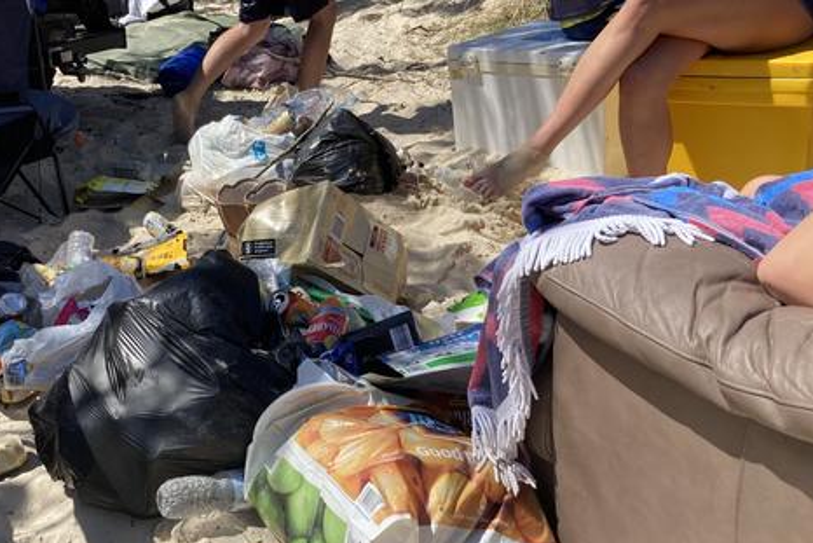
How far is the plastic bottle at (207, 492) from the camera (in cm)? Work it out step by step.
Edges: (155, 502), (245, 488)
Actual size ≈ 20.0 cm
Apparent size = √((245 - 155)² + (502 - 488)²) = 91 px
Focal length ≈ 1070 px
Depth = focal length × actual size / apparent size = 1070 × 20.0 / 91 = 235.2 cm
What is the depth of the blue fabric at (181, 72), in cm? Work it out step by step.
Edges: (155, 80), (208, 48)
Actual size ≈ 35.9 cm
Apparent size = √((208 - 155)² + (80 - 48)²) = 62 px
Depth = focal length × actual size / apparent size = 1070 × 35.9 / 62 = 619.6 cm
